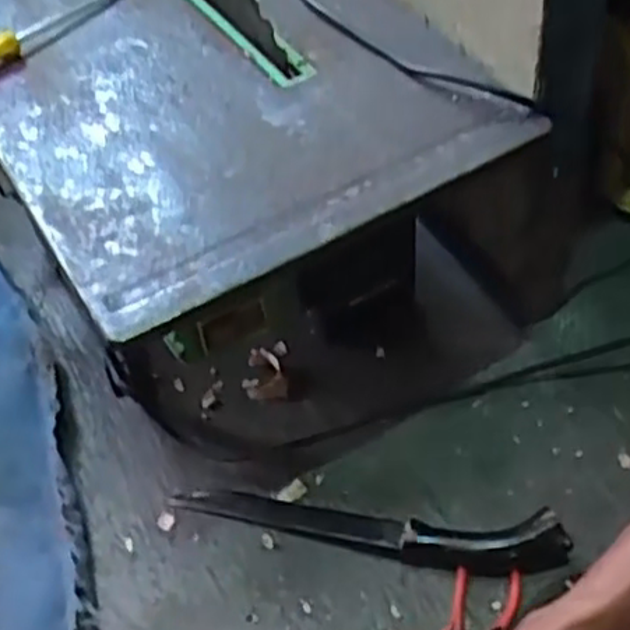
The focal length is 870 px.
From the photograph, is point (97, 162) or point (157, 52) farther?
point (157, 52)

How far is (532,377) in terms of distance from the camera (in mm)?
741

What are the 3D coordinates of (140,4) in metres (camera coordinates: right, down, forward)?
(-0.143, -0.254, 0.714)

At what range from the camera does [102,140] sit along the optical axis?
608mm

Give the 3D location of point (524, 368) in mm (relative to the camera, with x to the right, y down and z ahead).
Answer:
(180, 45, 745)

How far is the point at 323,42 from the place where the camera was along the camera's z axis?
65.3 centimetres

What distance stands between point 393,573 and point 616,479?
0.632 ft

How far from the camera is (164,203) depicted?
1.839 feet

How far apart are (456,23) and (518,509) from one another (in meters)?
0.372

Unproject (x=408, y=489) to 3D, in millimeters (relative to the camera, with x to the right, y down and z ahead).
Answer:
(74, 137, 687)

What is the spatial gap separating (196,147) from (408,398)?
0.299 metres

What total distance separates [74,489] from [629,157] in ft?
1.858

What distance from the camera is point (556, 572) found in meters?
0.627

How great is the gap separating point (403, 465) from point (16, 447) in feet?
1.026

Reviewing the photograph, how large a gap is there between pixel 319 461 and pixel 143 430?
5.81 inches

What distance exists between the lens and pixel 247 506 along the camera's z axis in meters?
0.682

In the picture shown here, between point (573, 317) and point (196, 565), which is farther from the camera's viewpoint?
point (573, 317)

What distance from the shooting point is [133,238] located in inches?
21.41

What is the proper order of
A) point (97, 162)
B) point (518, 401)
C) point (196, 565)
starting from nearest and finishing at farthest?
point (97, 162), point (196, 565), point (518, 401)

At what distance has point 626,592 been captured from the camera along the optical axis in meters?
0.430

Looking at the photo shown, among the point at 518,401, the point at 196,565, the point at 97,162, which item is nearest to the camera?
the point at 97,162

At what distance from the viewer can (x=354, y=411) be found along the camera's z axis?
74.5 cm

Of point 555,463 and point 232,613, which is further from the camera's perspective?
point 555,463
